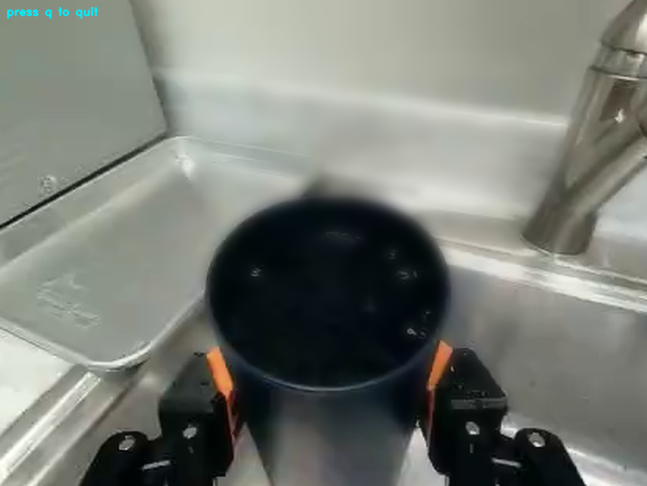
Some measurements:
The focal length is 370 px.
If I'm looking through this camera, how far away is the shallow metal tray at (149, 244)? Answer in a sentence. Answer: The distance between the camera and the shallow metal tray at (149, 244) comes out to 0.379 m.
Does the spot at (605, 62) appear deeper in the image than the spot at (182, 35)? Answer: No
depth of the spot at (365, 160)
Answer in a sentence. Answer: The spot at (365, 160) lies at roughly 0.466 m from the camera.
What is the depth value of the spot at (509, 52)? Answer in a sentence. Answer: The spot at (509, 52) lies at roughly 0.374 m from the camera.
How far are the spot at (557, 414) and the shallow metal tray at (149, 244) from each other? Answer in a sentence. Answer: The actual distance between the spot at (557, 414) and the shallow metal tray at (149, 244) is close to 0.457 m.
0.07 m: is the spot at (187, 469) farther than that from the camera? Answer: Yes
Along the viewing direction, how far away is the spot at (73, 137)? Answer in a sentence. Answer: The spot at (73, 137) has a depth from the camera of 0.408 m.
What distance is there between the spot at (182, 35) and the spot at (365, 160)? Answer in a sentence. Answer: From the spot at (182, 35) to the spot at (365, 160) it is 0.291 m.
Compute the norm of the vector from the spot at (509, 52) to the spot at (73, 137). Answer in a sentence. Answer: The distance from the spot at (509, 52) to the spot at (73, 137) is 0.454 m.
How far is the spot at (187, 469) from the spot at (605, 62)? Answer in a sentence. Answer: The 3D distance between the spot at (187, 469) and the spot at (605, 62) comes to 0.335 m.
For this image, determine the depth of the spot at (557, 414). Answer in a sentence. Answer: The range from the camera to the spot at (557, 414) is 0.380 m.
